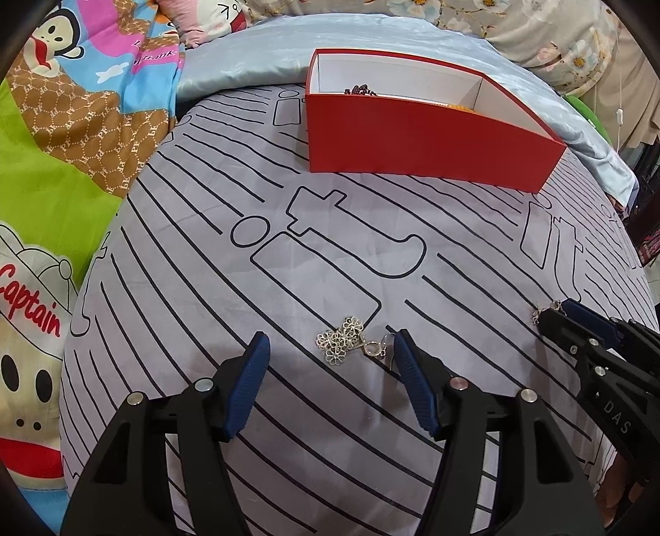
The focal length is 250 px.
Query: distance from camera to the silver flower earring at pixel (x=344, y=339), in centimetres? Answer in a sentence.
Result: The silver flower earring at pixel (x=344, y=339) is at a depth of 12.4 centimeters.
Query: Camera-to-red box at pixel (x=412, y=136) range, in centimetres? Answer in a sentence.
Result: Measured from the camera, the red box at pixel (x=412, y=136) is 15.2 centimeters away.
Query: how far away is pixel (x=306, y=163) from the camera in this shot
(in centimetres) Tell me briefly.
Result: The scene depth at pixel (x=306, y=163) is 19.1 centimeters.
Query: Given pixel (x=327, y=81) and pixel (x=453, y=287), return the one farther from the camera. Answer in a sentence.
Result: Comparing how far pixel (x=327, y=81) and pixel (x=453, y=287) are from the camera, the farther is pixel (x=327, y=81).
